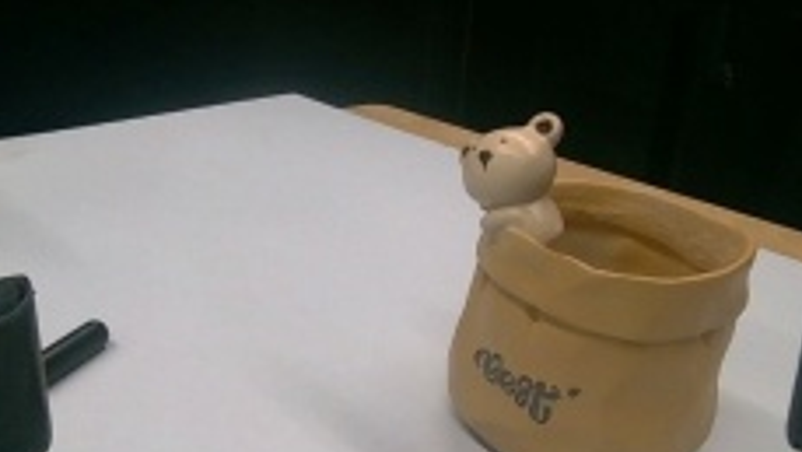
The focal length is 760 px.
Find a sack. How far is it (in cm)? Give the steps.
Position in the image: (600, 348)
Opposite edges: (469, 281), (726, 353)
Size in pixels = sqrt((726 - 469)**2 + (353 - 281)**2) = 267 px
Real size ~ 7.6 cm
Distance from the camera = focal length * real size / size in pixels = 760 * 7.6 / 267 = 21.6 cm
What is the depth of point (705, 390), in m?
0.22
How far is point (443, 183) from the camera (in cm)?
50.1
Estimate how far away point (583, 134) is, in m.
1.64
